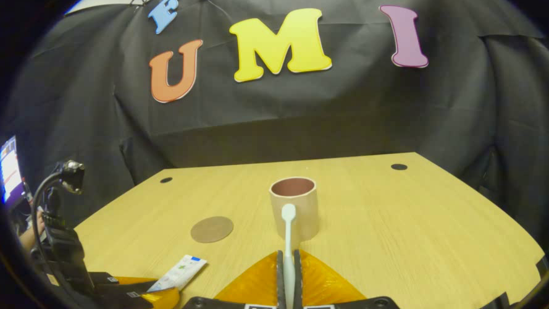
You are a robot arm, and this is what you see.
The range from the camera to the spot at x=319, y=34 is 56.7 cm.
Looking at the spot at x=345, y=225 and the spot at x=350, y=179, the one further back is the spot at x=350, y=179.
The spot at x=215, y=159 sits 80.5 cm from the camera.
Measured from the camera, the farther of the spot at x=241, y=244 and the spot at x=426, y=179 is the spot at x=426, y=179.
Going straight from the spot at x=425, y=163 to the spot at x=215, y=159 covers 81.2 cm.
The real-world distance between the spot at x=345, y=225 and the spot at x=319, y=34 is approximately 67.9 cm.
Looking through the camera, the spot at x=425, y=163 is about 53.4 cm away.
